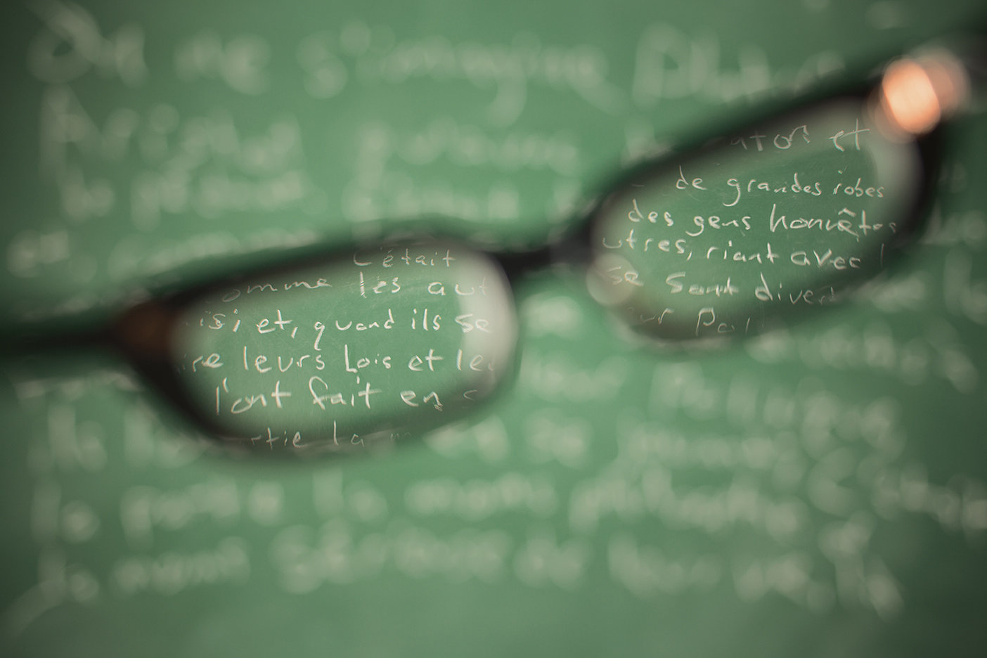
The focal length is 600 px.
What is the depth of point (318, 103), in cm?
11.1
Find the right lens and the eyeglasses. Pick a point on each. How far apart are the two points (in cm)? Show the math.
Right lens: at (349, 349), depth ≈ 9.1 cm
Eyeglasses: at (629, 249), depth ≈ 9.5 cm
Difference in the image plane ≈ 4.6 cm
Depth difference = 9.5 − 9.1 = 0.4 cm
Distance = √(difference in the image plane² + depth difference²) = √(4.6² + 0.4²) = 4.6 cm
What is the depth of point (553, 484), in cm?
12.6
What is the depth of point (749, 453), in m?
0.130
